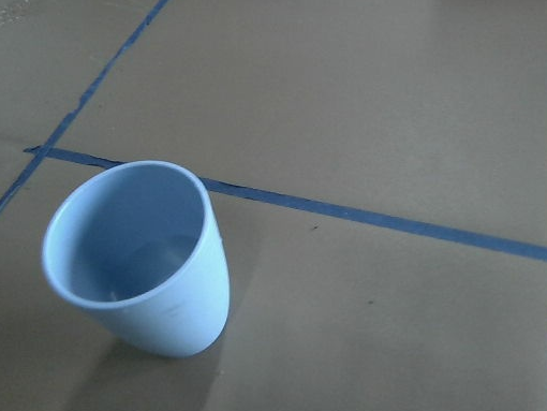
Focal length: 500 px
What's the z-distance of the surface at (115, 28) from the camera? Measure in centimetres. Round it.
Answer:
51 cm
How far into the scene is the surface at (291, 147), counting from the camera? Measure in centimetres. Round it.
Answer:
40 cm
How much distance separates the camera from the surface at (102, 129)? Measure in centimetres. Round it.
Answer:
43 cm
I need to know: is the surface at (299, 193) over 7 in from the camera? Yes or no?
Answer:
yes
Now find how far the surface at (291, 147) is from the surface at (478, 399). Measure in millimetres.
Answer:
220 mm
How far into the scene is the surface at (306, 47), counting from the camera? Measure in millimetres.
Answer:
461 mm
